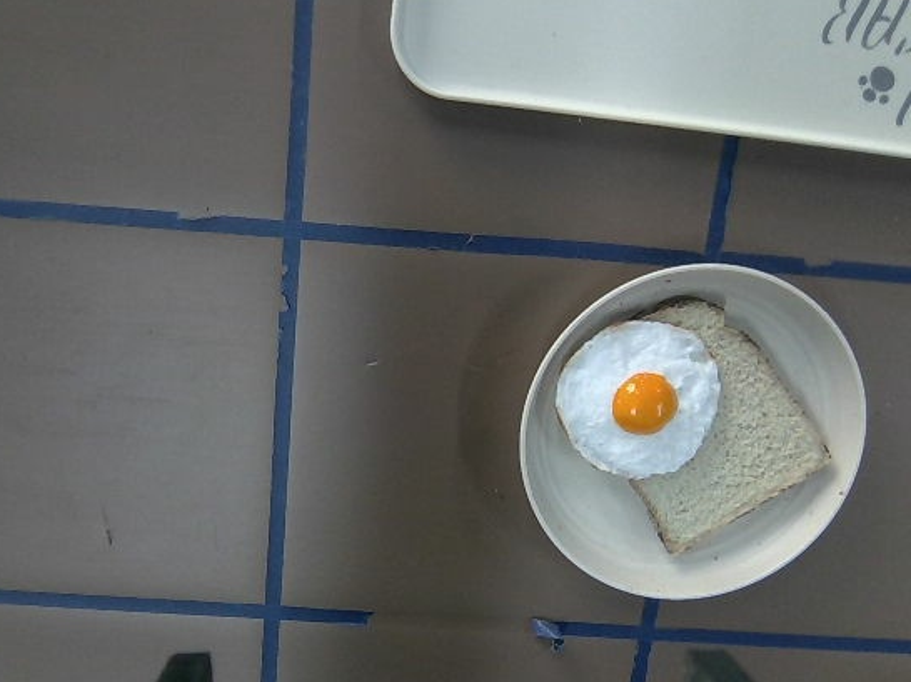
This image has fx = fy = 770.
Input: I need the distance from the fingertips to the plate at (589, 509). Answer in cm. No need to be exact. Return JSON.
Output: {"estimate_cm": 33}
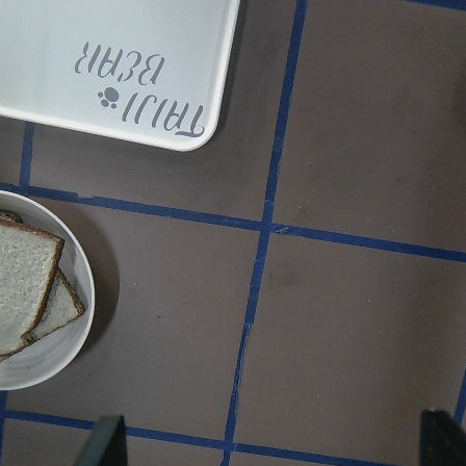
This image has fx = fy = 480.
Input: I need the distance from the fingertips to the plate at (31, 366). Answer in cm. No need to be exact. Return JSON.
Output: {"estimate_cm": 41}
